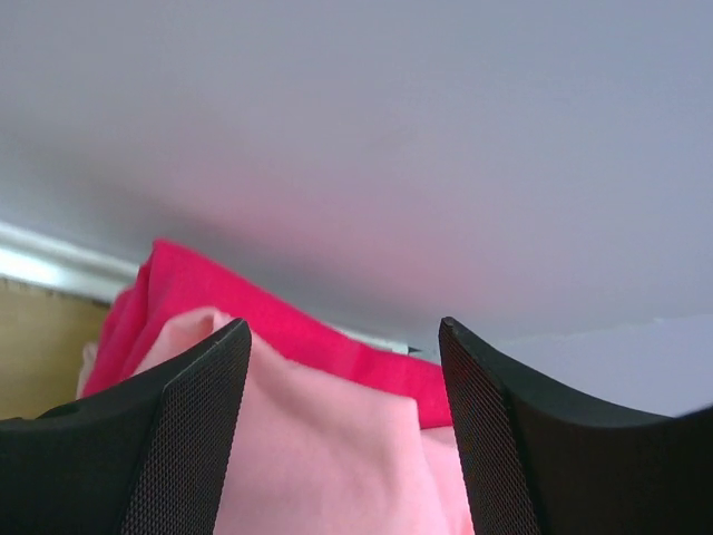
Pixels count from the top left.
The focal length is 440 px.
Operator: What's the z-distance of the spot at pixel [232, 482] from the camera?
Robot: Around 14.8 centimetres.
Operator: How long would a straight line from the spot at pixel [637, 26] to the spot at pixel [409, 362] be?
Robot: Just about 23.2 centimetres.
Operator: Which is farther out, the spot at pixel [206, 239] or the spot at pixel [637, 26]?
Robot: The spot at pixel [206, 239], it's more distant.
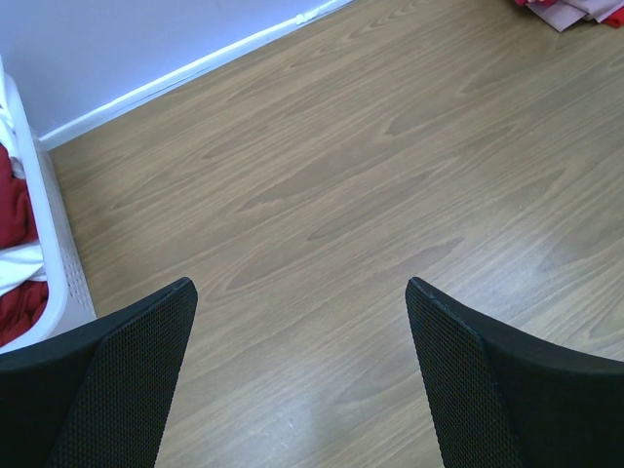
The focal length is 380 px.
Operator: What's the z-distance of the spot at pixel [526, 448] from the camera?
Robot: Around 6.7 centimetres.
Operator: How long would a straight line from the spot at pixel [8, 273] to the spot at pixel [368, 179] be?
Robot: Just about 36.8 centimetres.
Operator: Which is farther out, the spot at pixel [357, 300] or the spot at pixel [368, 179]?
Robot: The spot at pixel [368, 179], it's more distant.
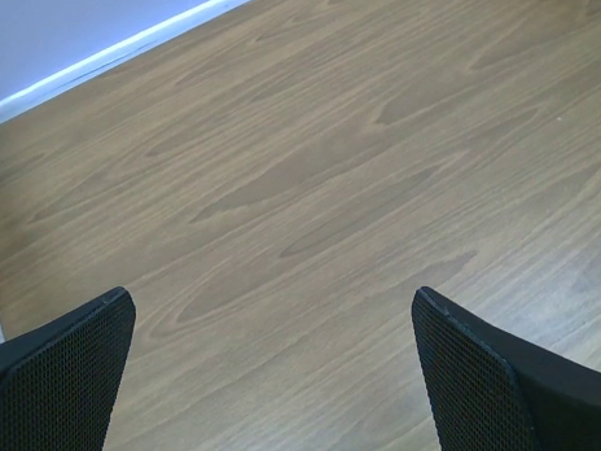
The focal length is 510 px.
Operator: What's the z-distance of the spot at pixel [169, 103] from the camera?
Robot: Around 51.4 centimetres.
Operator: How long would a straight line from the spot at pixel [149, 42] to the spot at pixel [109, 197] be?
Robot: Just about 20.8 centimetres.
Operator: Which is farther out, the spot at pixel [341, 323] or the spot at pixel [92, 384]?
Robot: The spot at pixel [341, 323], it's more distant.
